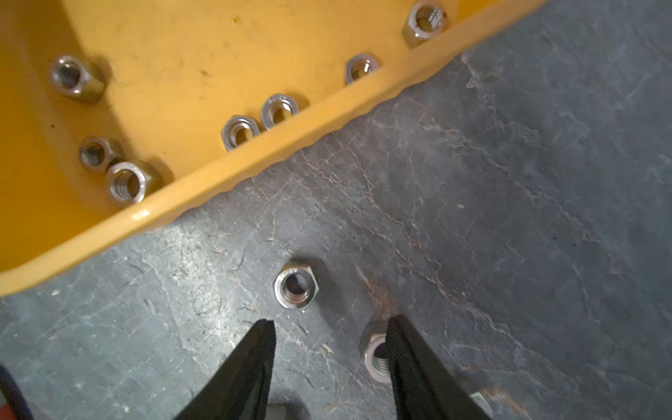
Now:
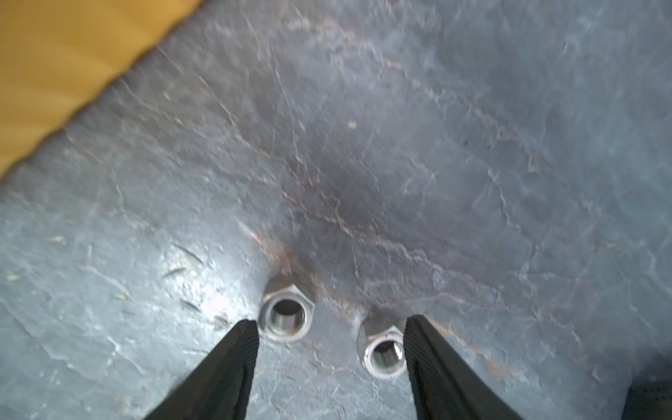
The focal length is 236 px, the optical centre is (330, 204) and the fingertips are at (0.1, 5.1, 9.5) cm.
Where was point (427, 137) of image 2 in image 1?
[522, 227]
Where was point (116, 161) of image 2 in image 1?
[278, 201]
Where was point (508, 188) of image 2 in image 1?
[590, 284]
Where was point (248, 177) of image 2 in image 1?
[372, 231]
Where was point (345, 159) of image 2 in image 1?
[450, 232]
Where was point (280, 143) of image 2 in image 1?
[401, 210]
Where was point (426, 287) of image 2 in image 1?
[506, 360]
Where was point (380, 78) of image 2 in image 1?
[488, 175]
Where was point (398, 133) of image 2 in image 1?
[497, 219]
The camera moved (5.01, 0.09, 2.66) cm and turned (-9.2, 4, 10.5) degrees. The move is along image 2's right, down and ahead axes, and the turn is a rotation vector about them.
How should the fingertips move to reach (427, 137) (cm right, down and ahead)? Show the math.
In image 1: (522, 227)
Lens distortion: small
Without the rotation = (522, 227) rotated by (9.2, -4, -10.5) degrees = (495, 157)
Disparity in x = 495 - 427 = 68 px
Pixels from centre = 495 - 330 = 165 px
Depth = (focal length * move right - pixels from centre * move ahead) / disparity = (236 * 5.01 - 165 * 2.66) / 68 = (1182.36 - 438.9) / 68 = 743.46 / 68 = 10.9 cm
Right of the camera ~ 4.5 cm
Down from the camera ~ -2.9 cm
Offset = (right, down, depth) - fingertips = (4.5, -2.9, 10.9) - (0.1, 5.1, 9.5) = (4.4, -8.0, 1.4) cm
Would the fingertips close on that exact spot? no
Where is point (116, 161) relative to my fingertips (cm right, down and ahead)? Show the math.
In image 1: (278, 201)
Lens distortion: small
Without the rotation = (278, 201) rotated by (9.2, -4, -10.5) degrees = (257, 174)
Disparity in x = 257 - 116 = 141 px
Pixels from centre = 257 - 330 = -73 px
Depth = (focal length * move right - pixels from centre * move ahead) / disparity = (236 * 5.01 - (-73) * 2.66) / 141 = (1182.36 - (-194.18)) / 141 = 1376.54 / 141 = 9.8 cm
Right of the camera ~ -9.0 cm
Down from the camera ~ -1.6 cm
Offset = (right, down, depth) - fingertips = (-9.0, -1.6, 9.8) - (0.1, 5.1, 9.5) = (-9.1, -6.7, 0.3) cm
Would the fingertips close on that exact spot? no
